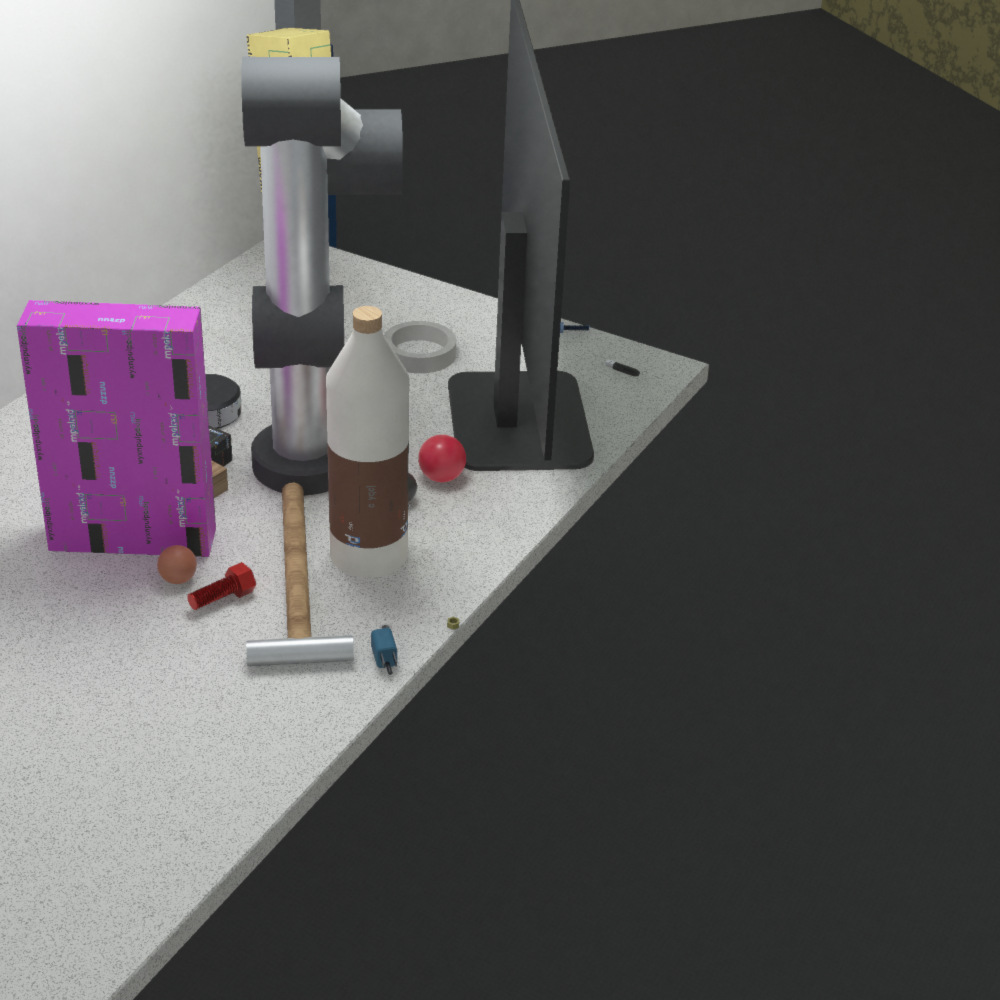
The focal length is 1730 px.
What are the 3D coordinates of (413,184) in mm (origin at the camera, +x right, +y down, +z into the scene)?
(-231, -841, 4621)

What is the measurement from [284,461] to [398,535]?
0.210 meters

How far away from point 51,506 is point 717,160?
10.672 feet

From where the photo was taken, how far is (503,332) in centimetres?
209.3

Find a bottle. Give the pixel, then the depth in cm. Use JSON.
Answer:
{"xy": [368, 451], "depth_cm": 183.5}

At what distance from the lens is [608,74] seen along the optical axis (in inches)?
208.88

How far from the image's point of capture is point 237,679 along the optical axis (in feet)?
5.857

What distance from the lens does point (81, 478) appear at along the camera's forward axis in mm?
1889

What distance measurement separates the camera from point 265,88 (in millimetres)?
1804

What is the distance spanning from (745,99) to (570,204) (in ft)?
3.065

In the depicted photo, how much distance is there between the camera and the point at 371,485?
1860 millimetres

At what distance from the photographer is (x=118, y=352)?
1796mm

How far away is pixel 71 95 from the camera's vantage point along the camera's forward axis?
2.112 metres

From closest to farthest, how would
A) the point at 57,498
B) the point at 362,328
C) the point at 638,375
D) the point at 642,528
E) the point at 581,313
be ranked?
the point at 362,328 → the point at 57,498 → the point at 638,375 → the point at 642,528 → the point at 581,313

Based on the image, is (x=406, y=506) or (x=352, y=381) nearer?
(x=352, y=381)

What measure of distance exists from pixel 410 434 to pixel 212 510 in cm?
31.4

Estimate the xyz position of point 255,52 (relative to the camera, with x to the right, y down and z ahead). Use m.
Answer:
(-0.304, -0.556, 2.153)

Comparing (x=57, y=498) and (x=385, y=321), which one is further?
(x=385, y=321)
